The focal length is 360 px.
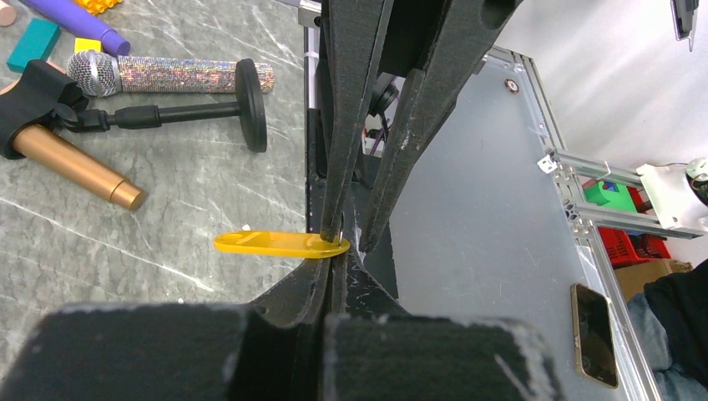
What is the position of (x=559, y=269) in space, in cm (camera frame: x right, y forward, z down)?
(35.1, 60.8, 11.3)

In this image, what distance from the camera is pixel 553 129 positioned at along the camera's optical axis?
0.80m

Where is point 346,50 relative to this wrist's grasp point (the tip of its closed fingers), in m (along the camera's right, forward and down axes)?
(0.004, -0.051, -0.059)

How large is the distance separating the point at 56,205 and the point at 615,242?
209.8cm

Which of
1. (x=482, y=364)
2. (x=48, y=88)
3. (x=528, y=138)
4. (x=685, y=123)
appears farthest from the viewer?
(x=685, y=123)

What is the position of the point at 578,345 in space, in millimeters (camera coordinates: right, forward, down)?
(342, 541, 216)

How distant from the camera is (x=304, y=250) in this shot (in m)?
0.12

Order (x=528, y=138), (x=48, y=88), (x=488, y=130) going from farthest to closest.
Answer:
(x=528, y=138) → (x=488, y=130) → (x=48, y=88)

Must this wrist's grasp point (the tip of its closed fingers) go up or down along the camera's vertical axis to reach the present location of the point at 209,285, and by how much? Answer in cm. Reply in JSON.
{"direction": "down", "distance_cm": 7.1}

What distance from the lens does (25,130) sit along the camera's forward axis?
344mm

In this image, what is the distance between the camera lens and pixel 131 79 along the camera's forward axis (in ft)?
1.37

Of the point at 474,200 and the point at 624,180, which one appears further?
the point at 624,180

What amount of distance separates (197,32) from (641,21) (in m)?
1.10

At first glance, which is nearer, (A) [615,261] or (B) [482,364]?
(B) [482,364]

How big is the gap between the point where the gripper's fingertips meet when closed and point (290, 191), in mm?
333

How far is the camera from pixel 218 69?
1.519ft

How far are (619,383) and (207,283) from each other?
62.1cm

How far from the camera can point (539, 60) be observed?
3.375 ft

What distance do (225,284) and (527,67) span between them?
2.781 ft

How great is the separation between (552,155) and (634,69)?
67.7 cm

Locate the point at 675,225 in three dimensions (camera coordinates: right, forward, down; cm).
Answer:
(67.7, 74.7, 4.9)

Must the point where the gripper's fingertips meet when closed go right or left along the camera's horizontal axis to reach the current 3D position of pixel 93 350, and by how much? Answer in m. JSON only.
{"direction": "left", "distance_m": 0.017}

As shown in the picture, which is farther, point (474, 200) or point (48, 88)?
point (474, 200)

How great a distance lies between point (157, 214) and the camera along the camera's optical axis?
0.40 metres

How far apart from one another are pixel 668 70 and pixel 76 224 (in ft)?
4.93

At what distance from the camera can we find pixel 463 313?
0.49 meters

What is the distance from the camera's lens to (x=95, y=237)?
36.2cm
